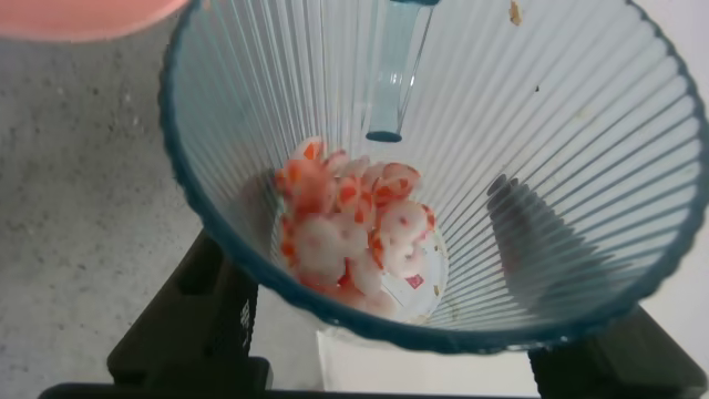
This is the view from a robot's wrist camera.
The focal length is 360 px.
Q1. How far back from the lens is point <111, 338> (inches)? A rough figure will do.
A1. Around 9 inches

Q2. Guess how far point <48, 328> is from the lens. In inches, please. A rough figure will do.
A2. Around 8 inches

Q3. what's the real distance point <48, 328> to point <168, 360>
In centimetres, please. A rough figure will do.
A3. Around 19 centimetres

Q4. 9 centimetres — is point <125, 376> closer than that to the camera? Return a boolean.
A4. True

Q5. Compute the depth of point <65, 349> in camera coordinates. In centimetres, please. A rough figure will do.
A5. Around 20 centimetres

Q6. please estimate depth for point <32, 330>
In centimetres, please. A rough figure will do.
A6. Around 19 centimetres

